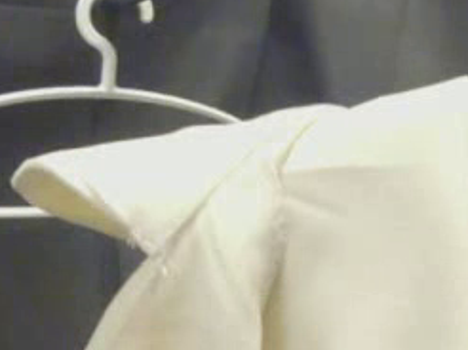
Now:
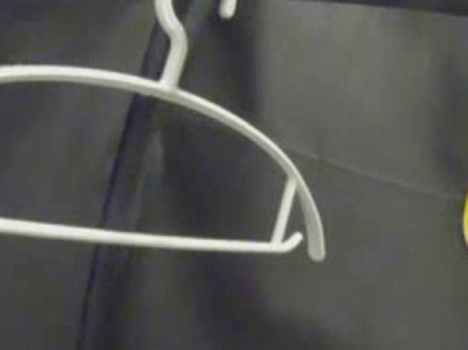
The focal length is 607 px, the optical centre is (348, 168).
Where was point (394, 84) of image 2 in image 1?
[444, 44]
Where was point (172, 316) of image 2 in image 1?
hidden
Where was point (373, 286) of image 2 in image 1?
hidden
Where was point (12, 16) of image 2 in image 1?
[81, 61]
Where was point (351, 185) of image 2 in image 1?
hidden
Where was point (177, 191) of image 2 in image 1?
hidden
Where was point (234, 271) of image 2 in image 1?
hidden
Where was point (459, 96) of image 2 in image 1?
out of view
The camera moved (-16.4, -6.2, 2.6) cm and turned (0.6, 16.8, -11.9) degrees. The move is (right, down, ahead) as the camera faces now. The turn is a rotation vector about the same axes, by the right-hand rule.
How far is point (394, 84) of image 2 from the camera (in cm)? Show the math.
Match in image 1: (444, 44)
Lens distortion: too large to triangulate
Depth ≈ 95.8 cm
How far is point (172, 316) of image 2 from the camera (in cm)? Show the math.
Match in image 1: hidden, so can't triangulate
Depth ≈ 94.1 cm
